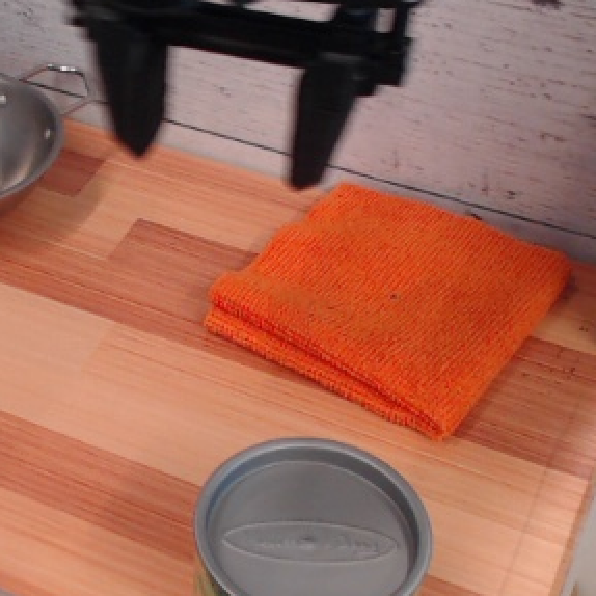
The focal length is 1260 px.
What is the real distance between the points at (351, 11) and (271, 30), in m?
0.023
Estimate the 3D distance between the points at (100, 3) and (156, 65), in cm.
3.4
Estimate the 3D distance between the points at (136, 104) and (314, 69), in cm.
6.1
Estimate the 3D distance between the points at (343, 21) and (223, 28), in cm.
3.6
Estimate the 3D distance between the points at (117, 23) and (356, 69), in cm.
7.1
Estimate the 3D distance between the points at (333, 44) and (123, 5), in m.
0.062
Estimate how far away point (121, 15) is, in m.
0.367
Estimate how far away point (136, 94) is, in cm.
38.6
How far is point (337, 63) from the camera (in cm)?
35.0
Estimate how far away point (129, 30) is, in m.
0.369
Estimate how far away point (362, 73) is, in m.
0.360
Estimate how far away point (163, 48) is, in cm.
39.7
